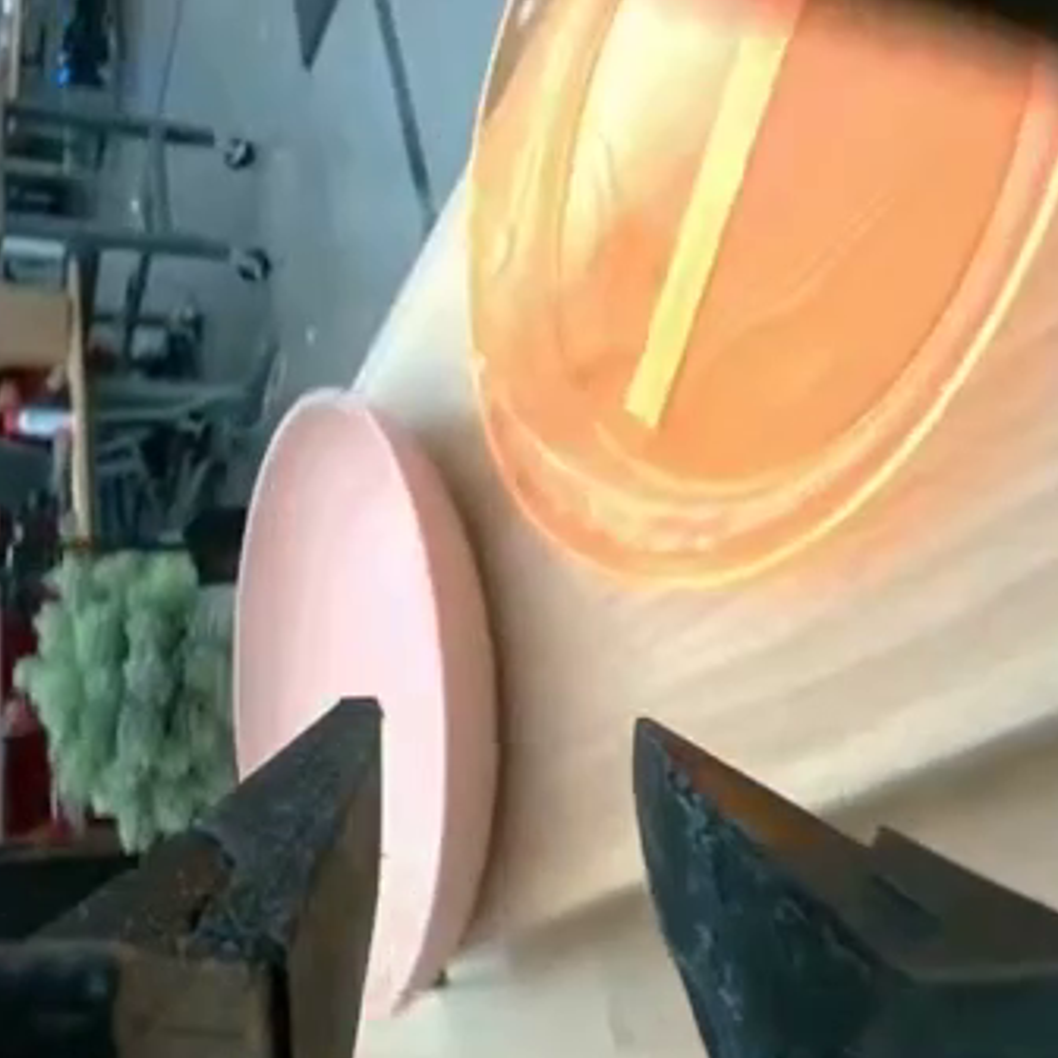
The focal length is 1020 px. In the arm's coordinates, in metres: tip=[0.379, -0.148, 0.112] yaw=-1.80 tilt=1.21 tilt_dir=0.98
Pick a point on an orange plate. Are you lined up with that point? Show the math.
Orange plate: pixel (766, 272)
Spot straight below the gripper: (1025, 693)
Error right in the image ~ -0.049 m
Error up in the image ~ 0.070 m
Image right, in the arm's axes = (cos(yaw), sin(yaw)) = (cos(-1.80), sin(-1.80)) = (-0.227, -0.974)
Image up, in the arm's axes = (-sin(yaw), cos(yaw)) = (0.974, -0.227)
Move = error right * image right + error up * image up = -0.049 * (-0.227, -0.974) + 0.070 * (0.974, -0.227) = (0.079, 0.032) m
Goal = tip + move = (0.379, -0.148) + (0.079, 0.032) = (0.458, -0.116) m
Length of the move = sqrt(0.079**2 + 0.032**2) = 0.085 m
Lined up (within 0.02 m)? 0.085 >= 0.02, so no
